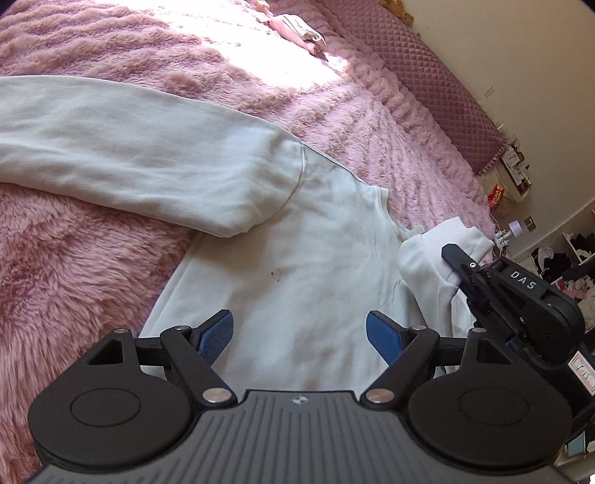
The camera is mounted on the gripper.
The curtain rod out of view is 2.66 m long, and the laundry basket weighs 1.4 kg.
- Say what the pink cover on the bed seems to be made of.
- Fluffy faux fur fabric.
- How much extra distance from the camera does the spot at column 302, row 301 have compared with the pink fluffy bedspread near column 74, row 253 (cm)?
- The depth of the spot at column 302, row 301 exceeds that of the pink fluffy bedspread near column 74, row 253 by 9.5 centimetres.
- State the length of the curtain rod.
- 2.66 m
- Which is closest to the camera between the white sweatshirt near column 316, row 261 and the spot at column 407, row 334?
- Depth-wise, of the white sweatshirt near column 316, row 261 and the spot at column 407, row 334, the nearer is the spot at column 407, row 334.
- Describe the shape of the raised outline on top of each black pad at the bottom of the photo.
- Round, like an oval.
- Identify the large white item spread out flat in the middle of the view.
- It is a white long-sleeved top.
